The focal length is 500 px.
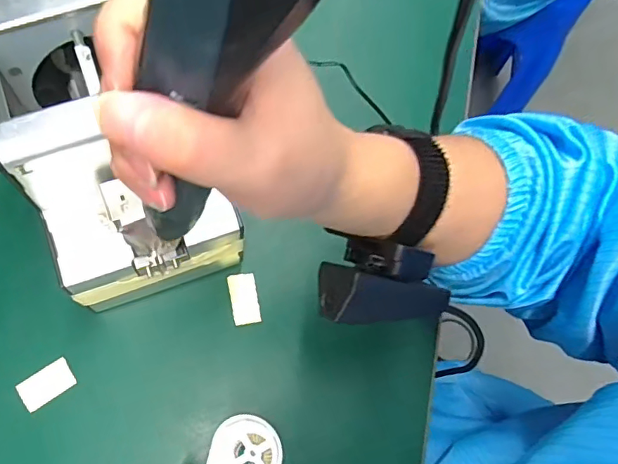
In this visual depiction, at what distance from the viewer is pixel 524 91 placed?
1.105m

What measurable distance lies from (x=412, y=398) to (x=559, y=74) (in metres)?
1.582

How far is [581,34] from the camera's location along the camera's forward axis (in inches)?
63.33

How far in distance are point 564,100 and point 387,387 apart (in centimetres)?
158.6

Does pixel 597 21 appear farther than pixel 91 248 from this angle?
Yes

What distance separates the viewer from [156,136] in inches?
6.12

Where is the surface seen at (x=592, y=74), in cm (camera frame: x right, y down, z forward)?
(79.6, -43.5, 161.9)

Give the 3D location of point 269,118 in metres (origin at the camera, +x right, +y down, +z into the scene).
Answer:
(-0.015, -0.039, 0.181)

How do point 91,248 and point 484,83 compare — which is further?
point 484,83

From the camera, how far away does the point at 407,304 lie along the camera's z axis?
0.268 metres

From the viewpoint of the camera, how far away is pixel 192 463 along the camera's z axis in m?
0.346

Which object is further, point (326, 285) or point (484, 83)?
point (484, 83)

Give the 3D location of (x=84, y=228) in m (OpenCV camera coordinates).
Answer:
(-0.149, -0.002, 0.317)

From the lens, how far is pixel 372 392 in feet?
1.270

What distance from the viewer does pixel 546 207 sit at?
0.286 metres

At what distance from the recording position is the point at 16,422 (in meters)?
0.332

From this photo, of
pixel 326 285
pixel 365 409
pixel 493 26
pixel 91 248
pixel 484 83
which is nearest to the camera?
pixel 326 285

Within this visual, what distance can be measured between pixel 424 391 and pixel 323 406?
0.264 feet

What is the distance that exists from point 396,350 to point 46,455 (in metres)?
0.283

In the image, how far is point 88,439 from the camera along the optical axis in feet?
1.128

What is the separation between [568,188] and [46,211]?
308mm

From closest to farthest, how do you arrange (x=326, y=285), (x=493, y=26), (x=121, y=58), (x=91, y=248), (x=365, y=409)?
(x=121, y=58)
(x=326, y=285)
(x=91, y=248)
(x=365, y=409)
(x=493, y=26)
